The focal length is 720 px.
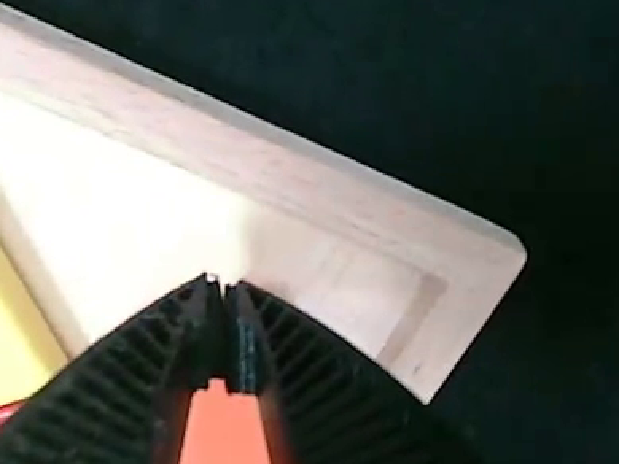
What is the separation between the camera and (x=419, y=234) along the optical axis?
0.123 meters

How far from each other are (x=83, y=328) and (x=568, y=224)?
0.088 metres

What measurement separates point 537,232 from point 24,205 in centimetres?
8.7

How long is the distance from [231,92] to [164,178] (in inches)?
0.73

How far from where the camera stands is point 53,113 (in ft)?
0.370

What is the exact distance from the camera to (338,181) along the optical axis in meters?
0.118

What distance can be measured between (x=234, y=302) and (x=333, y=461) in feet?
0.132

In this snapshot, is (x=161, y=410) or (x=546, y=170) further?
(x=546, y=170)

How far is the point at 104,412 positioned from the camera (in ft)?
0.313

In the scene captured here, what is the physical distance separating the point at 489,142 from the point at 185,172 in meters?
0.050

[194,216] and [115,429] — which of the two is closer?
[115,429]

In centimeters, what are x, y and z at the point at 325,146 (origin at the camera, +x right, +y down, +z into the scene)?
(0.3, -1.4, 11.8)

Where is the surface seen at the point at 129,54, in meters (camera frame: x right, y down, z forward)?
(-0.028, -0.028, 0.111)

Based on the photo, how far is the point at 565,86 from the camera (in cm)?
11.4

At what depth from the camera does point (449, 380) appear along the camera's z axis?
0.140 metres

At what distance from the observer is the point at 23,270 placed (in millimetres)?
127

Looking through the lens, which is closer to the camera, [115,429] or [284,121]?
[115,429]

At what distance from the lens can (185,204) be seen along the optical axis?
12.1 centimetres

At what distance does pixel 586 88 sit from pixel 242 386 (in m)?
0.071

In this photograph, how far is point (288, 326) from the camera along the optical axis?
0.380ft

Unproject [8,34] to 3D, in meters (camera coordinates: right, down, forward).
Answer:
(-0.045, -0.030, 0.106)
